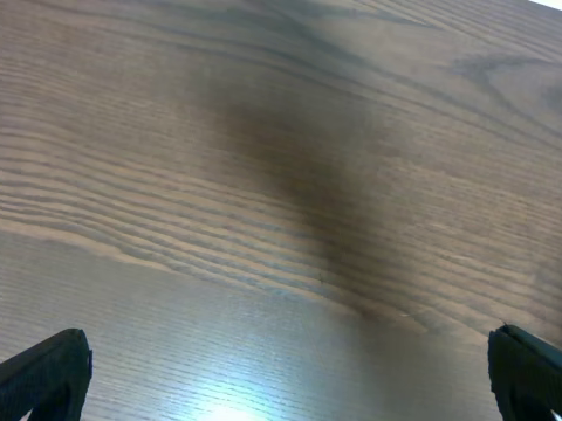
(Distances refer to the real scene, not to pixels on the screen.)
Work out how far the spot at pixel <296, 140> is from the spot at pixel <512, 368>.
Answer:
281 mm
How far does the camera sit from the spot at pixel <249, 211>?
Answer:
326 mm
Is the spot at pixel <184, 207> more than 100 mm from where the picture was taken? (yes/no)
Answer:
yes
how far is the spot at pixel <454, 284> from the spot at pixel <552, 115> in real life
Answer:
202 mm
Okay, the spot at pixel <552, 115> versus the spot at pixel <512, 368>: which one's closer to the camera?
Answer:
the spot at pixel <512, 368>
